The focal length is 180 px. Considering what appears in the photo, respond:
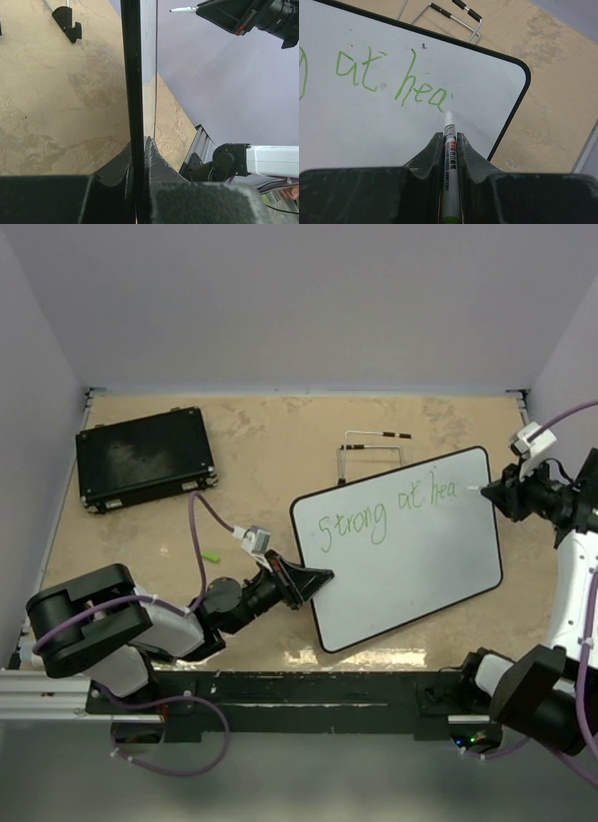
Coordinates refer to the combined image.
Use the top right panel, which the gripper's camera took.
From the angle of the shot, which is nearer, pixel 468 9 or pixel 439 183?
pixel 439 183

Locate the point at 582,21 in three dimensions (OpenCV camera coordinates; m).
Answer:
(0.327, -0.235, 0.456)

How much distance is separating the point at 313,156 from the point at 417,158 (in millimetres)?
243

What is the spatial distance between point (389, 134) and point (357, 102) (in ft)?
0.18

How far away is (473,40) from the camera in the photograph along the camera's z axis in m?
0.43

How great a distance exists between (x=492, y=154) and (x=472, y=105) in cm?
8.1

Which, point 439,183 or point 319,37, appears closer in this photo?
point 439,183

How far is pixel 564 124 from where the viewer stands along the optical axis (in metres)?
0.39

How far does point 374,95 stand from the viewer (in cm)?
21.6

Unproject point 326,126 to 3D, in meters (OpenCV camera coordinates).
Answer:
(-0.162, 0.015, 0.235)

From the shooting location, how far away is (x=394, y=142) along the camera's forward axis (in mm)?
244

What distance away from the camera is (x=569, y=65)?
0.43 meters

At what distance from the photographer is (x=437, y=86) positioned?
211 millimetres

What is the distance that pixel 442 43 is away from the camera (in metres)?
0.19

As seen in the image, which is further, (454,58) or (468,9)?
(468,9)

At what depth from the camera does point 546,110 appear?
397mm

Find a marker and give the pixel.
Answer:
(449, 153)

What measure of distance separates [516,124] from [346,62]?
12.65 inches
